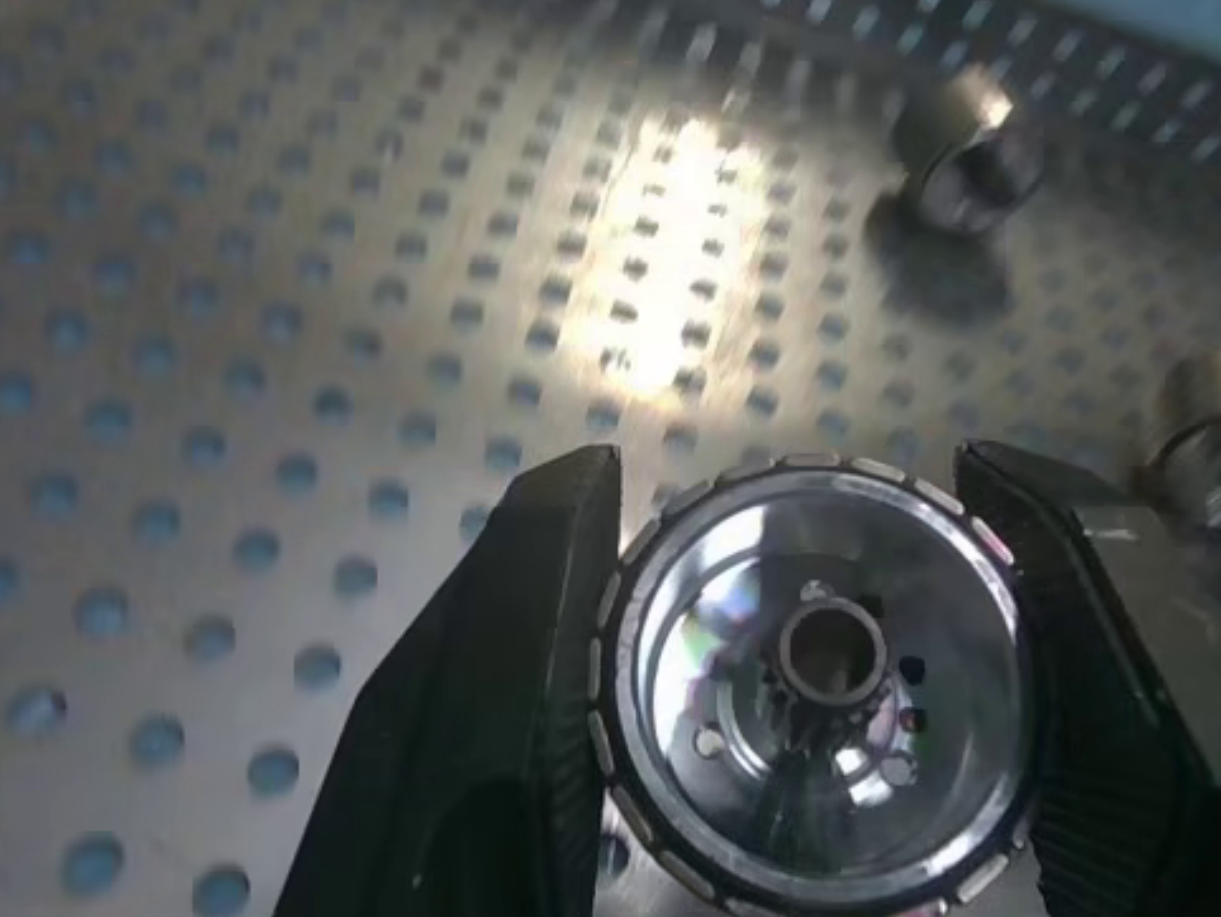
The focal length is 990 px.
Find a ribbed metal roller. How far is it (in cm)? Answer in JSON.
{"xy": [816, 708], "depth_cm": 8.0}
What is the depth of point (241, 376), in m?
0.173
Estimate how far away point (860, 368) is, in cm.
22.2
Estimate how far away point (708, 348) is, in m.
0.212
